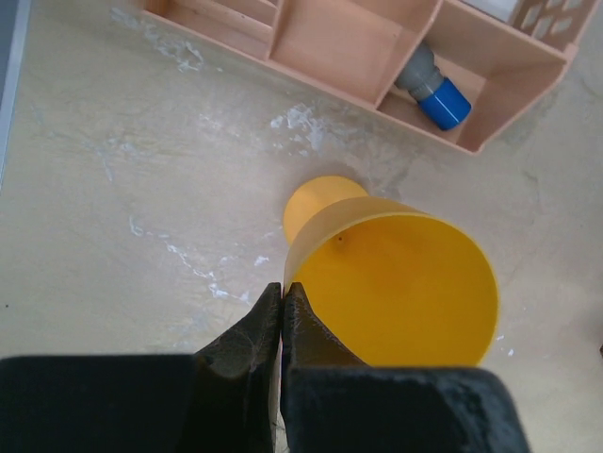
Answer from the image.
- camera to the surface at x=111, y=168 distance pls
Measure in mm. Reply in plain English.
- It's 292mm away.
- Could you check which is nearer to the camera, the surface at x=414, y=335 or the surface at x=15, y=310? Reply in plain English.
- The surface at x=414, y=335 is nearer.
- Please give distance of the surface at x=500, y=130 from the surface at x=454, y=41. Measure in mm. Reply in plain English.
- Approximately 66mm.
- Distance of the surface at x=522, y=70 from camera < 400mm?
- yes
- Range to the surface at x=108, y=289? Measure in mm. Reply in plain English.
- The surface at x=108, y=289 sits about 320mm away.
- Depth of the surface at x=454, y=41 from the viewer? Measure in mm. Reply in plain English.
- I'd say 235mm.
